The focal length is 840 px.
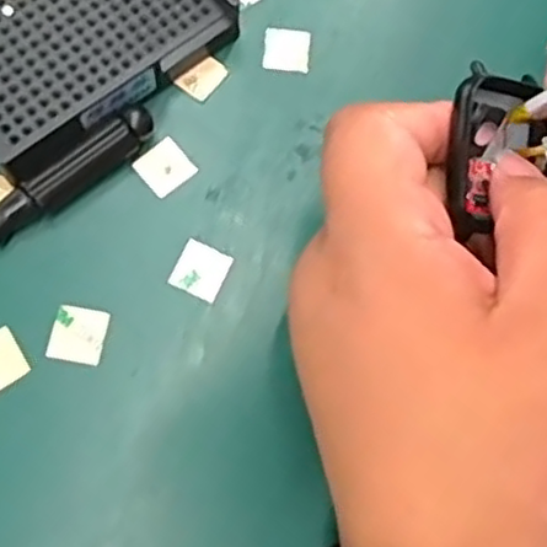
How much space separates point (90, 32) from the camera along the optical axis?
0.264 m

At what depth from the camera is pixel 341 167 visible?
20.7cm

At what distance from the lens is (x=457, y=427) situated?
7.34 inches

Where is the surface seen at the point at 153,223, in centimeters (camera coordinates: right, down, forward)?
(-3.8, -1.7, 26.7)

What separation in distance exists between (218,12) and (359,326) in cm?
12.9

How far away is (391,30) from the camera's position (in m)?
0.287

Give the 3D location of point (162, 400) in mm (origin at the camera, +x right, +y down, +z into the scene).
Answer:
(-32, 36, 259)

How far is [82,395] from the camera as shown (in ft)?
0.844

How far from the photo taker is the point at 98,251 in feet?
0.867

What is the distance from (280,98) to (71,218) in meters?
0.078

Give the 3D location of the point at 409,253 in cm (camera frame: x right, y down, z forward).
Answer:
(3.1, -0.5, 19.2)

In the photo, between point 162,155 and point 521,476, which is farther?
point 162,155

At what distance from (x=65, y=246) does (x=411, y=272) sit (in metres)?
0.120

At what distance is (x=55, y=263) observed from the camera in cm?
26.3

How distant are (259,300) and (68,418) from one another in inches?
2.54

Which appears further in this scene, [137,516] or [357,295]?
[137,516]

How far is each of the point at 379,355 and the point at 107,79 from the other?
0.425ft

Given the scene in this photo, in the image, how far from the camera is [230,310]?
0.869 feet

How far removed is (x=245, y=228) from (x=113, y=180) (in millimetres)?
44

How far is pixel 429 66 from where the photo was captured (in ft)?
0.939
